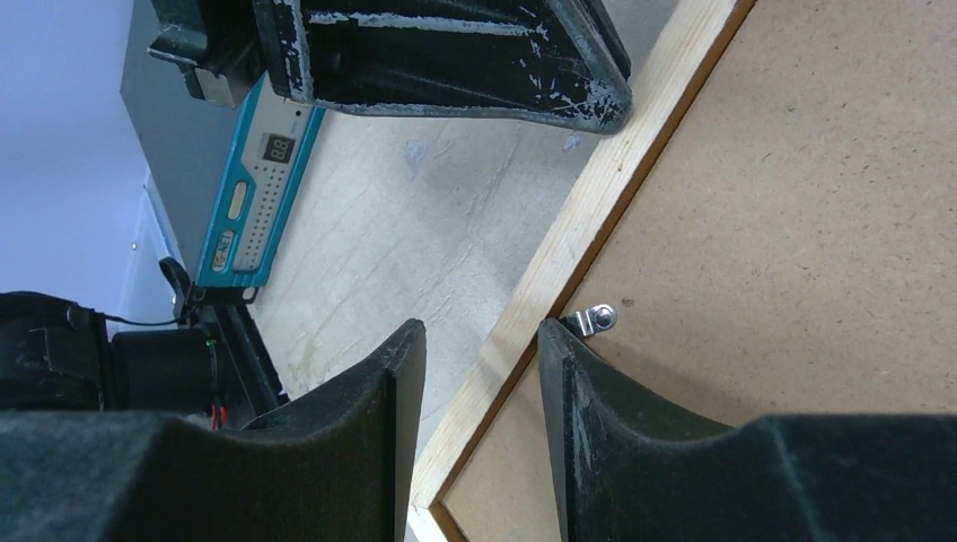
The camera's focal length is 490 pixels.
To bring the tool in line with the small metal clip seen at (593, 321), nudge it right.
